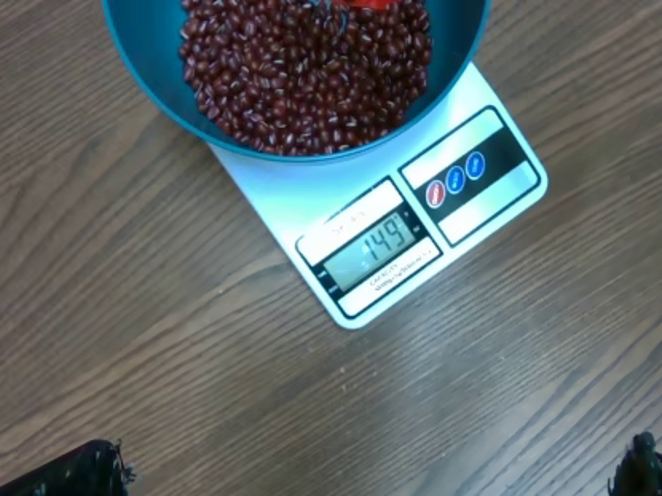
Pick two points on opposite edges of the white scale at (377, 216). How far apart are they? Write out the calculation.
True span ≈ 15.3 cm
Opposite edges: (280, 243), (494, 92)
Apparent span = √((494 − 280)² + (243 − 92)²) = 262 px
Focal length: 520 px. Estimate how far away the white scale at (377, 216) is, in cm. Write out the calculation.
Distance from the camera = focal length × true span ÷ apparent span = 520 × 15.3 ÷ 262 = 30.4 cm
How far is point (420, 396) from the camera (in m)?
0.316
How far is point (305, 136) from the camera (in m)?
0.258
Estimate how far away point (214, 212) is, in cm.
31.8
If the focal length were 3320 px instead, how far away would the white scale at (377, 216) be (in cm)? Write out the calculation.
Distance from the camera = focal length × true span ÷ apparent span = 3320 × 15.3 ÷ 262 = 193.9 cm
